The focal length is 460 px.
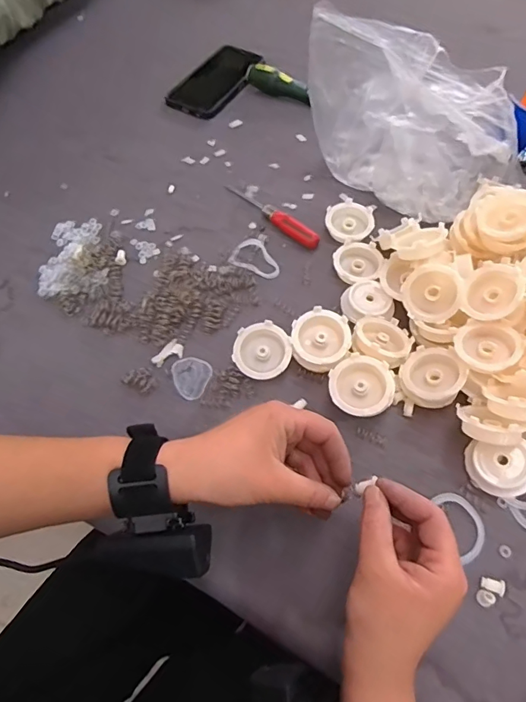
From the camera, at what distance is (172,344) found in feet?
1.487

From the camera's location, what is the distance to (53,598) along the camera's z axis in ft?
1.587

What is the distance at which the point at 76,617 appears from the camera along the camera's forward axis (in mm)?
451

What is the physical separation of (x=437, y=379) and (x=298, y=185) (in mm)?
306

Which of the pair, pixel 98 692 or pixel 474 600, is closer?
pixel 474 600

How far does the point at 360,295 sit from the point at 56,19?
0.711m

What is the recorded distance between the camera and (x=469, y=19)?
32.58 inches

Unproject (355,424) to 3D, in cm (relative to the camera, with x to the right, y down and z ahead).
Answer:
(8.3, 6.6, 41.4)

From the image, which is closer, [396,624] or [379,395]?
[396,624]

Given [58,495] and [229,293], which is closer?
[58,495]

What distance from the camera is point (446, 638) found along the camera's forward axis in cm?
33.5

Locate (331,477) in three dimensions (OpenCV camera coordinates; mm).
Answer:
(48, 87, 319)

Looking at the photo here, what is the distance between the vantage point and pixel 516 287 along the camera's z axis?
403 millimetres

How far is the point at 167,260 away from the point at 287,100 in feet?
1.156

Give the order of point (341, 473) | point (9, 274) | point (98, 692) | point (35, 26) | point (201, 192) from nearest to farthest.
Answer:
point (341, 473) < point (98, 692) < point (9, 274) < point (201, 192) < point (35, 26)

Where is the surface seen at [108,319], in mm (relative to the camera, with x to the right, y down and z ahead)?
(-155, -31, 461)

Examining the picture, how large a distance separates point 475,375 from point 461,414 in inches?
1.67

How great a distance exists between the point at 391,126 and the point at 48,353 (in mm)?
425

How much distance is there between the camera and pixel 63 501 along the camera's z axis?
0.941 ft

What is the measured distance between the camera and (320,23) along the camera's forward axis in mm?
470

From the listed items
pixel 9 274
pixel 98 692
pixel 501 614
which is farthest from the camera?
pixel 9 274

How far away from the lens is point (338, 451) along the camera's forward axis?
311 millimetres

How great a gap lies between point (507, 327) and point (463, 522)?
0.564ft
